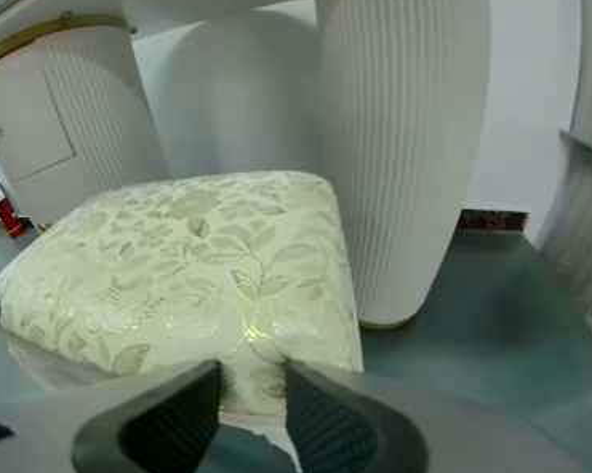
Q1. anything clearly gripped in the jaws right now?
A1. Nothing is clearly gripped; the fingers are apart with part of the padded seat visible between them.

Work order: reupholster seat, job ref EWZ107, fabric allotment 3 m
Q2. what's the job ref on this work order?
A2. The job ref is EWZ107.

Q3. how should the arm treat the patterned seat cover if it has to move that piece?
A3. Grip gently, don't snag the fabric.

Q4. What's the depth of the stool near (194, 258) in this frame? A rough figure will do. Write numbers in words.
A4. thirteen centimetres

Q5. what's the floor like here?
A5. It's a smooth, dull green floor.

